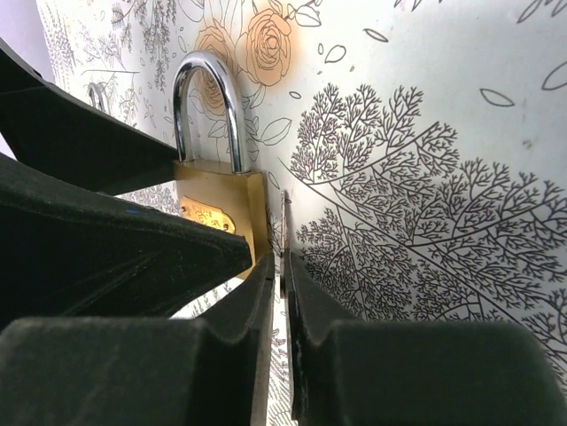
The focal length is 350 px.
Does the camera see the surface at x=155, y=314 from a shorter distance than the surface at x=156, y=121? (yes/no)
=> yes
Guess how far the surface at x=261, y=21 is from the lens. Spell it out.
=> thirteen centimetres
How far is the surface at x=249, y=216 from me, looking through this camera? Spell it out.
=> fifteen centimetres
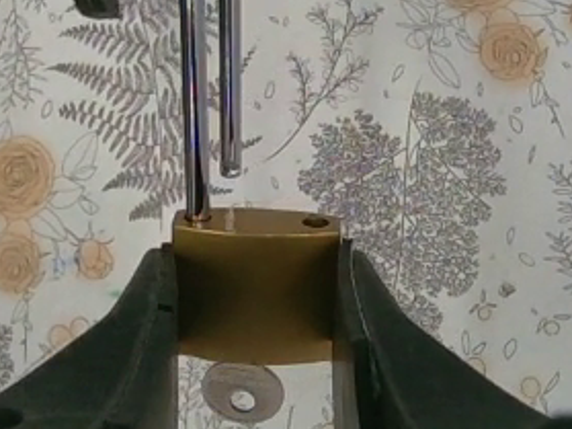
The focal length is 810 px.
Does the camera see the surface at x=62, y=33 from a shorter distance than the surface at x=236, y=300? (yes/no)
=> no
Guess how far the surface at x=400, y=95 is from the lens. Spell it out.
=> thirty-six centimetres
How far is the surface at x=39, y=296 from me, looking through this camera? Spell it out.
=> thirty-eight centimetres
